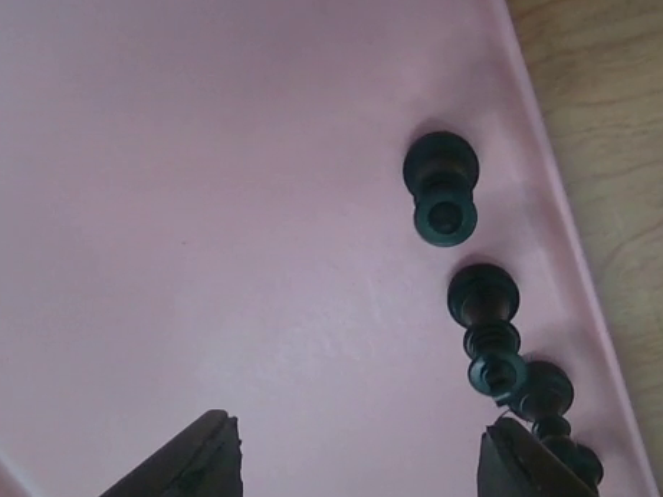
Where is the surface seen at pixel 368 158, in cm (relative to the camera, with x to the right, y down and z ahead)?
(1.0, -2.3, 14.7)

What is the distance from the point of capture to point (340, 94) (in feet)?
0.463

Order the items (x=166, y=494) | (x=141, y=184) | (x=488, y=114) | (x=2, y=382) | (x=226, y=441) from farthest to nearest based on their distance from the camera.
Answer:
(x=2, y=382)
(x=141, y=184)
(x=488, y=114)
(x=226, y=441)
(x=166, y=494)

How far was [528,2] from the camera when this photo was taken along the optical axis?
12.9cm

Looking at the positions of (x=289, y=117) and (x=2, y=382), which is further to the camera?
(x=2, y=382)

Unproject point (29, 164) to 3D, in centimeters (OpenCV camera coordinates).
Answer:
(-8.5, -2.4, 16.1)

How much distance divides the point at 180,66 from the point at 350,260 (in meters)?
0.068

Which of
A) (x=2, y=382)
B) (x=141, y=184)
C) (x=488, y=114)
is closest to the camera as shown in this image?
(x=488, y=114)

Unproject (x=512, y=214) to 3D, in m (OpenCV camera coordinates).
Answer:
(0.048, -0.009, 0.148)

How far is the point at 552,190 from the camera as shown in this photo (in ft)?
0.470

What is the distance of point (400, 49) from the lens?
0.135m

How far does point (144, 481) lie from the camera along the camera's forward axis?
6.9 cm

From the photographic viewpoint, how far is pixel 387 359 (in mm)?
173

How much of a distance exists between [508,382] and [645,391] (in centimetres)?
7.2

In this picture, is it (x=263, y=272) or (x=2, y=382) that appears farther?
(x=2, y=382)

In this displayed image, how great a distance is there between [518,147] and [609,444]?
10.3cm

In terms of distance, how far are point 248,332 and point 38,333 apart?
0.070 meters

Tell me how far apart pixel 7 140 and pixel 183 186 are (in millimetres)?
50

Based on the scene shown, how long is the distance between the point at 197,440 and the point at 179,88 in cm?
9.7

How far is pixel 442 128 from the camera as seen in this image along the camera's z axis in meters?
0.141

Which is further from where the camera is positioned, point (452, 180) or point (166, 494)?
point (452, 180)

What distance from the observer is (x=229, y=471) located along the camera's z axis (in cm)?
8.9

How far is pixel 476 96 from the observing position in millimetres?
137
